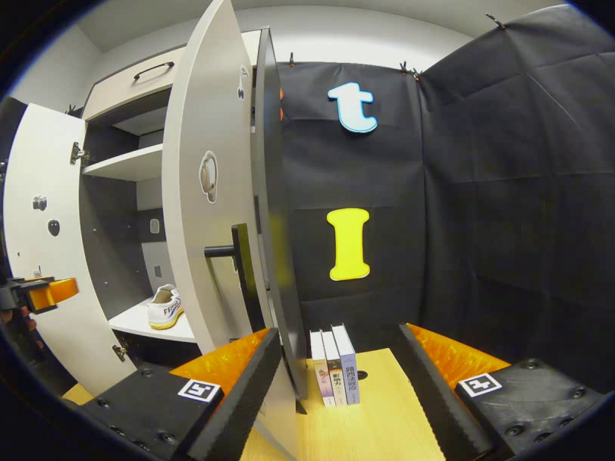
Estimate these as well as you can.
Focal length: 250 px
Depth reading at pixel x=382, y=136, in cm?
Approximately 97.5cm.

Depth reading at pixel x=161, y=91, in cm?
Approximately 38.5cm.

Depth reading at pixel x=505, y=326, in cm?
Approximately 57.1cm.

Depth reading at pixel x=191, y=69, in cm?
Approximately 14.1cm.

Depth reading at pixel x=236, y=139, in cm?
Approximately 30.7cm.

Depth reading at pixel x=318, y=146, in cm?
Approximately 94.6cm.

